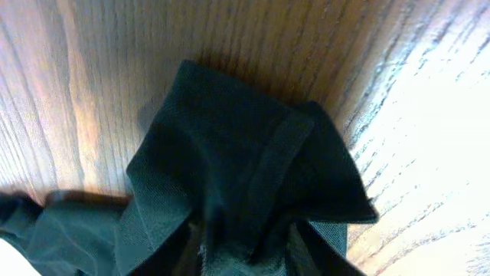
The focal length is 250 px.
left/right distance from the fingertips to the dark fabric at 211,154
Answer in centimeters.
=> left by 1.2 centimeters
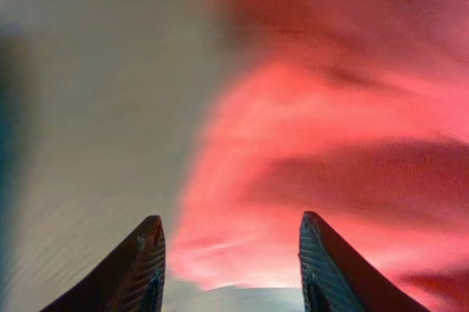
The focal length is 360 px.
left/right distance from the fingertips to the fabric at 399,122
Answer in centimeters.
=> right by 5.5 centimeters
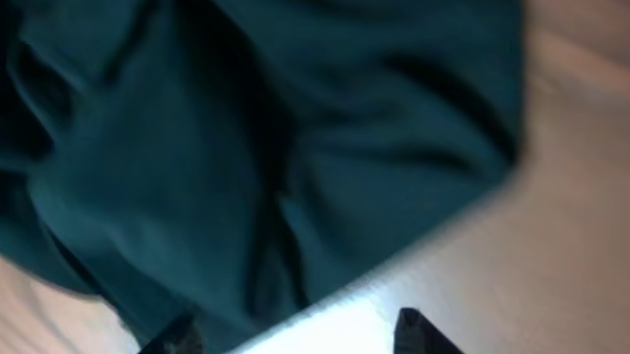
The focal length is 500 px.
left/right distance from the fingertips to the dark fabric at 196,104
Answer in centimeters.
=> left by 4.6 centimeters
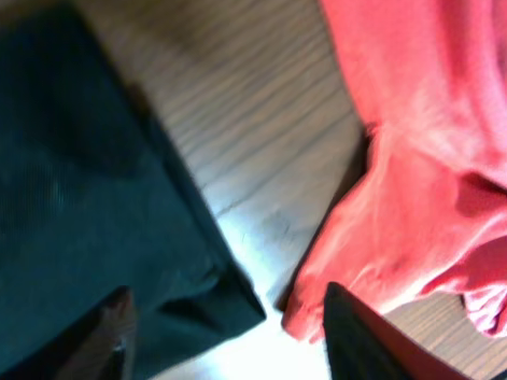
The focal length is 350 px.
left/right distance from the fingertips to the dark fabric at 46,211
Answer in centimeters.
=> left by 7.7 centimeters
